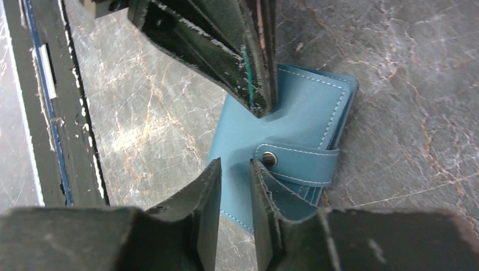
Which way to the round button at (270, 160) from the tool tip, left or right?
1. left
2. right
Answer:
2.
